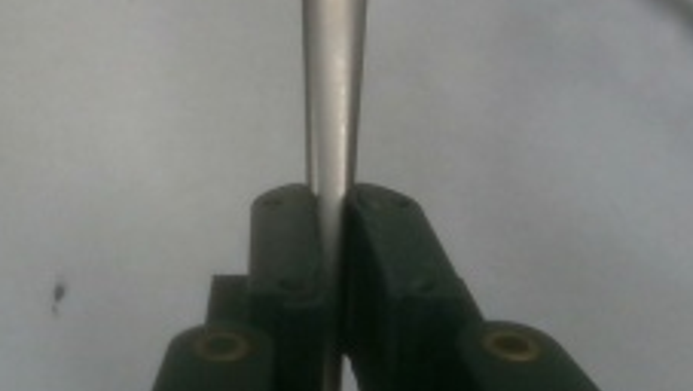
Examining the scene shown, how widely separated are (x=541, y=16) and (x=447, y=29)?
0.079 ft

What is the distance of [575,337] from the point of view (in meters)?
0.167

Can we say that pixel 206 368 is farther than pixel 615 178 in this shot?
No

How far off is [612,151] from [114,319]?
0.130m

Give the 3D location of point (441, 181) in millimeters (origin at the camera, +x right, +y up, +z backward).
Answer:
(23, 3, -169)

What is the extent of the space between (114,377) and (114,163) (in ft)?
0.175

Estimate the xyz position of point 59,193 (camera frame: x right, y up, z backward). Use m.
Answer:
(-0.073, 0.000, -0.162)

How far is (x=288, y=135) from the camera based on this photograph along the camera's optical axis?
167mm

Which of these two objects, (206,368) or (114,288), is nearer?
(206,368)

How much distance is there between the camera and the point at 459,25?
0.174 metres

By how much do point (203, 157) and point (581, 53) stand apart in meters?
0.099

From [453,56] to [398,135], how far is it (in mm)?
25

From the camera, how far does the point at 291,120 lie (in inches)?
6.61

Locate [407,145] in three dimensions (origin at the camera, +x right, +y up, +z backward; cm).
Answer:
(1.5, 1.3, -16.9)

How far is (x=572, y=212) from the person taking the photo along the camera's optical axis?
0.170 m

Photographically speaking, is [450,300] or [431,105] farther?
[431,105]

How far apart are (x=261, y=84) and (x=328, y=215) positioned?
8.8 cm

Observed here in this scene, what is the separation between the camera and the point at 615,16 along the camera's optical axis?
17.6 cm

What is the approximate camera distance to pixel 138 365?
0.159 metres

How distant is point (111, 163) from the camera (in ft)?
0.536

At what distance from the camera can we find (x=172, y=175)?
164mm
